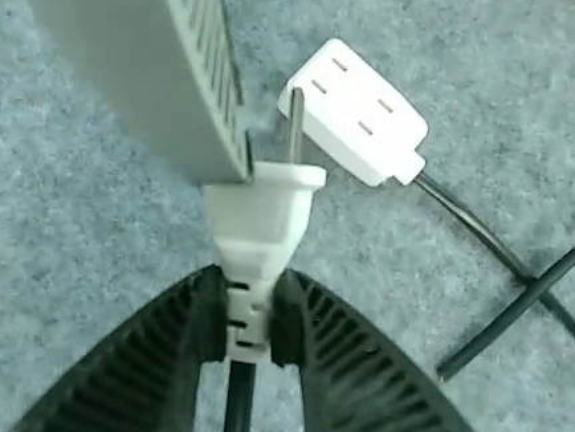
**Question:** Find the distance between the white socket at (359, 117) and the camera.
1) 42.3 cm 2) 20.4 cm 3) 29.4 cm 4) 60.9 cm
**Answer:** 2) 20.4 cm

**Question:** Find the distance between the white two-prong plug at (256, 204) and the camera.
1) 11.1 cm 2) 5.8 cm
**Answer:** 1) 11.1 cm

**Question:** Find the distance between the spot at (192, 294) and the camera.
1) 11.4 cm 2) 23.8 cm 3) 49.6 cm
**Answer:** 1) 11.4 cm

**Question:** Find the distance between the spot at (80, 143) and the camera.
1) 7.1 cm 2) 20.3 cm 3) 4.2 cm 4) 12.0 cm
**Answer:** 2) 20.3 cm

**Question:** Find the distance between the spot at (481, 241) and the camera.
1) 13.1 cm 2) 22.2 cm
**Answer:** 2) 22.2 cm

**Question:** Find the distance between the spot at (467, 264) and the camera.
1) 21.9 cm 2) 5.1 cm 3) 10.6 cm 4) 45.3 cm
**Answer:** 1) 21.9 cm

